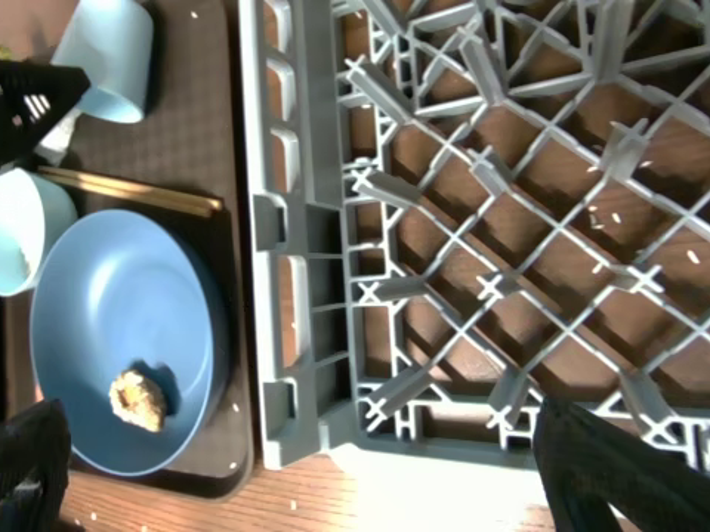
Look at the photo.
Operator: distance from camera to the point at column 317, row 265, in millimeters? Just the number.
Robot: 286
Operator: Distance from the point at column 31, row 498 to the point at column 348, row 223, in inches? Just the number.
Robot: 9.8
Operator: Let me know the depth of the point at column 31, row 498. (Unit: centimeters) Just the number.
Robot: 7.8
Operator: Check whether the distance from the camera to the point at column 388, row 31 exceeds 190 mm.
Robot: yep
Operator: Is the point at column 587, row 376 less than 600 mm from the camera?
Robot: yep
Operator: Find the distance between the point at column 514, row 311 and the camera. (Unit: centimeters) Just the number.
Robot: 28.7
